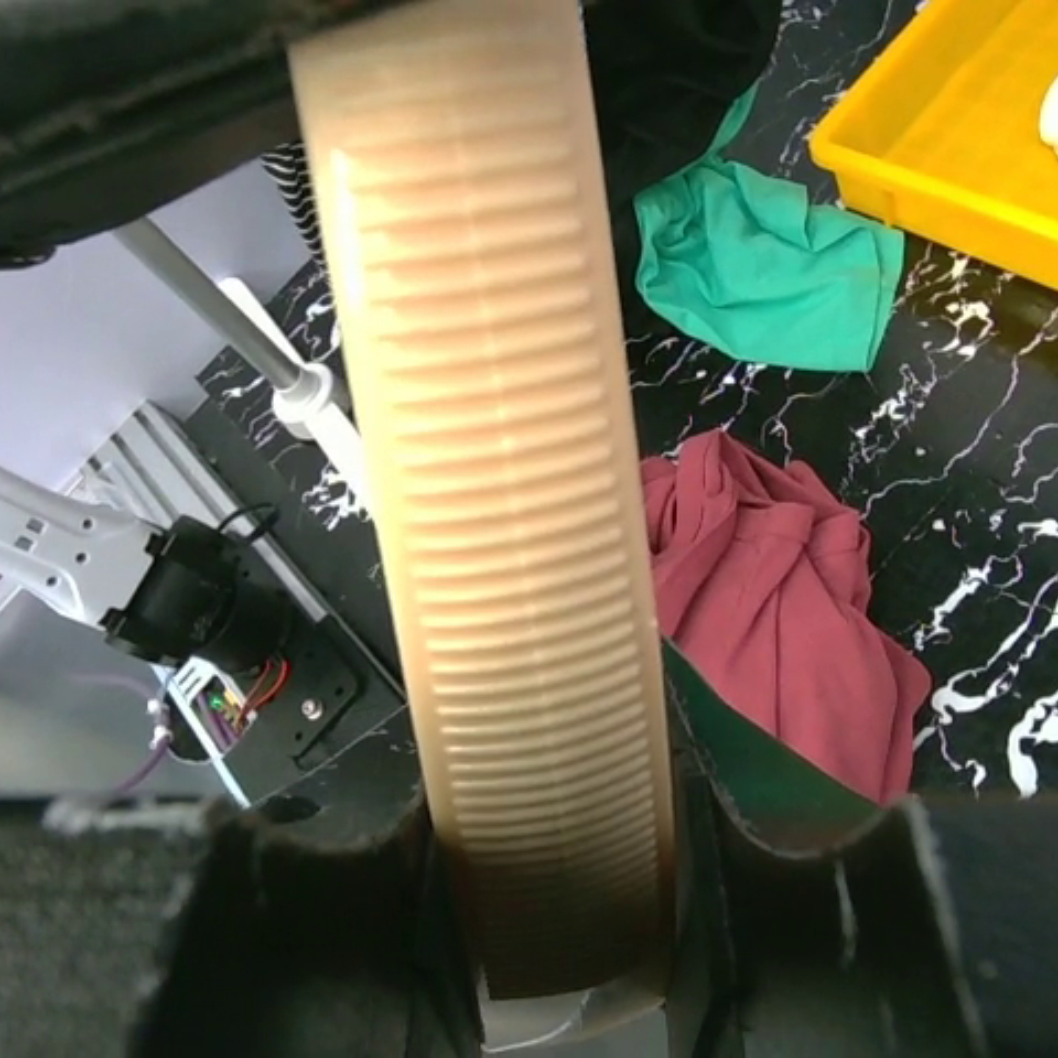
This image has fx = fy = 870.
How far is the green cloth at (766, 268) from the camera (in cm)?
58.3
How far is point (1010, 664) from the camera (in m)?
0.445
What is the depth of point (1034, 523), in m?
0.469
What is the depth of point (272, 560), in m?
0.654
